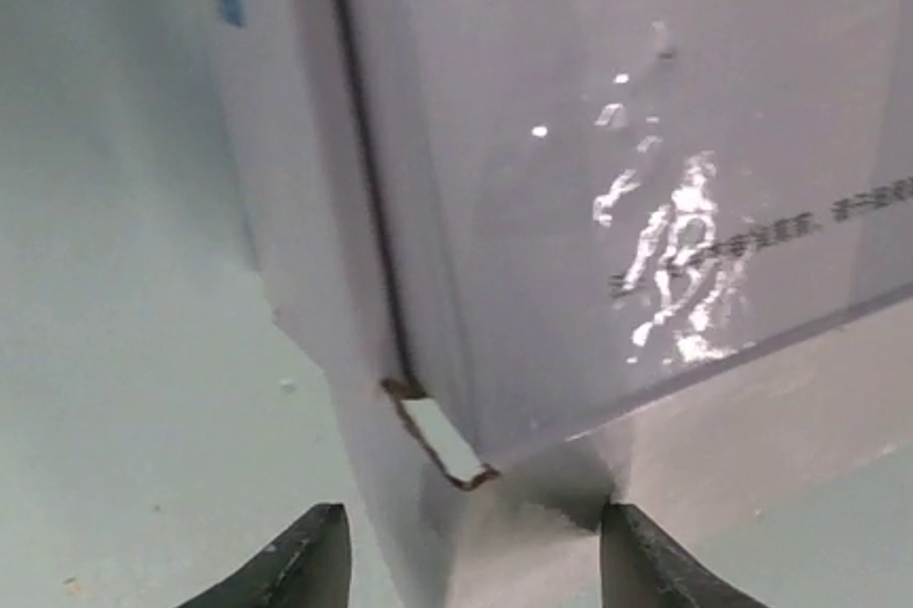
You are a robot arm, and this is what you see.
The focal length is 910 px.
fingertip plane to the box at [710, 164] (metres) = 0.017
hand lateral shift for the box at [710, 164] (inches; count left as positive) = -1.2
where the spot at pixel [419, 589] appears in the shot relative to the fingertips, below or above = below
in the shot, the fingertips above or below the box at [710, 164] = below
